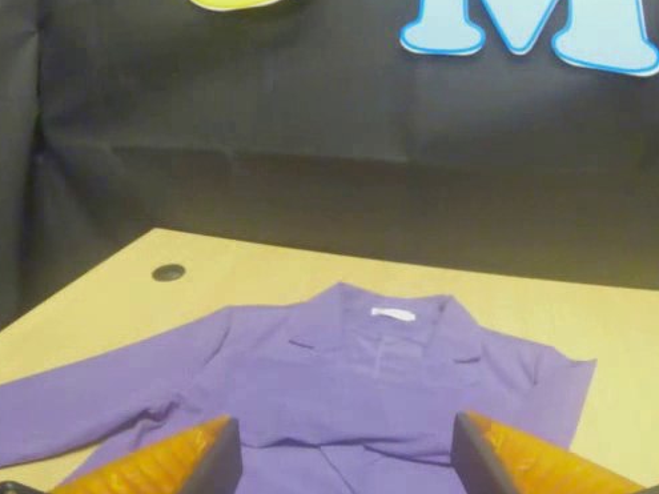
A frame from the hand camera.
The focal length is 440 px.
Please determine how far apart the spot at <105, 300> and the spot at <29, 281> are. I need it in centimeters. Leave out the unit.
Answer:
66.2
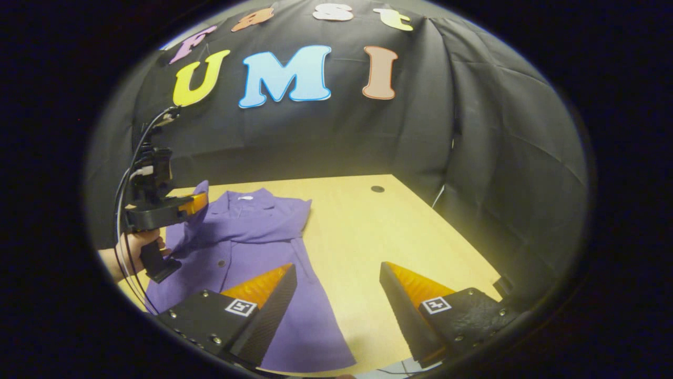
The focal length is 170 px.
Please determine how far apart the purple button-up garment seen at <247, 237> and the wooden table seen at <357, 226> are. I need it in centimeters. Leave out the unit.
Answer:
27.5
